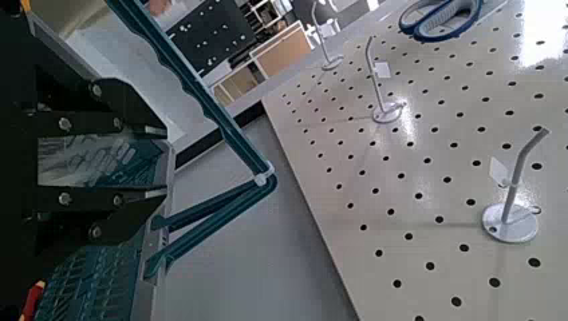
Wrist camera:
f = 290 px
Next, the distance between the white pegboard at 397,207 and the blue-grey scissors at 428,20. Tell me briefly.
approx 180 millimetres

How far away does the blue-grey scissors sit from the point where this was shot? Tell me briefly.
Approximately 273 millimetres.

